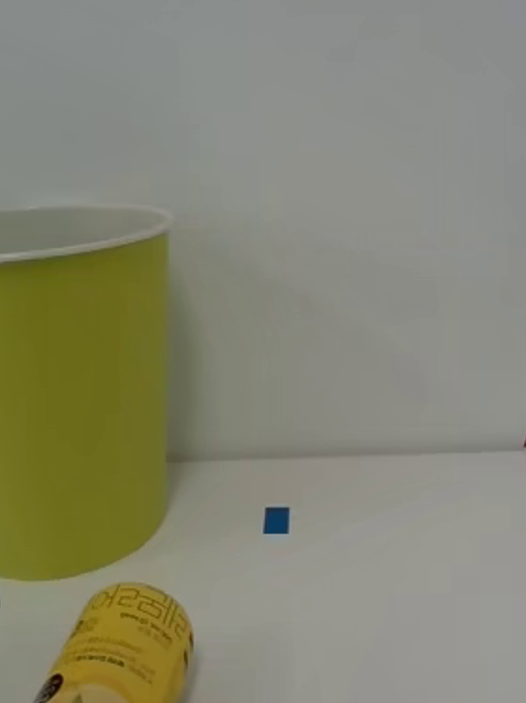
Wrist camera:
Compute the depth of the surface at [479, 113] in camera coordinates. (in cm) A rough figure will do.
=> 56 cm
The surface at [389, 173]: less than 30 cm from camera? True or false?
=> false
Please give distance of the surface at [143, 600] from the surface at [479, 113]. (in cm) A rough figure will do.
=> 42 cm
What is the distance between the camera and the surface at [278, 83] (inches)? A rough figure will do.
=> 22 in
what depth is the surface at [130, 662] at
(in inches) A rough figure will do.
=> 13 in
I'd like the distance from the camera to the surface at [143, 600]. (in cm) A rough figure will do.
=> 38 cm
